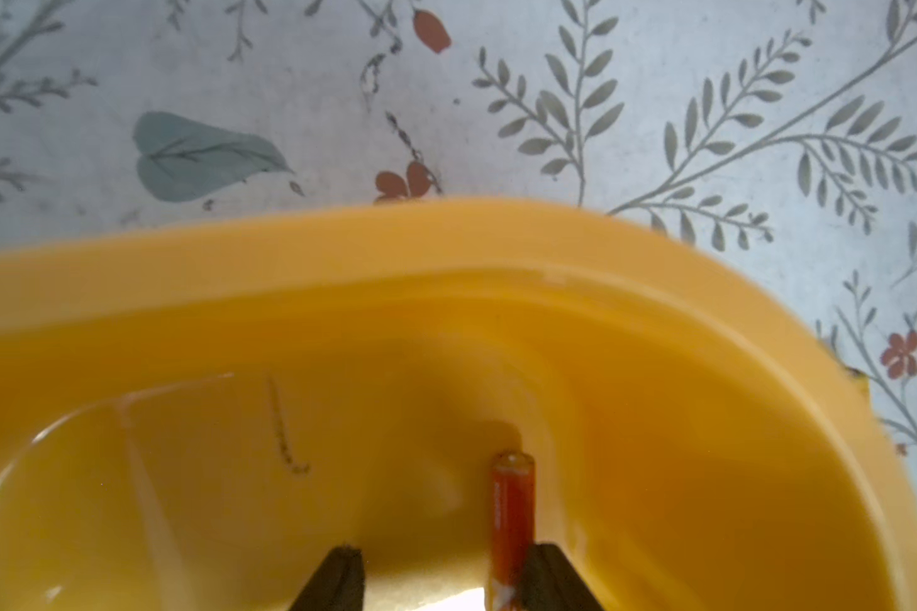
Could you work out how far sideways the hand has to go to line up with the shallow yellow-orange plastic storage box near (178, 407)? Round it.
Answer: That's 6 cm left.
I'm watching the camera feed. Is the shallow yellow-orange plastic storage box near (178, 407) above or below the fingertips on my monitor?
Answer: In the camera image, the shallow yellow-orange plastic storage box near (178, 407) is above the fingertips.
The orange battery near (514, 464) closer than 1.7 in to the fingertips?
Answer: Yes.
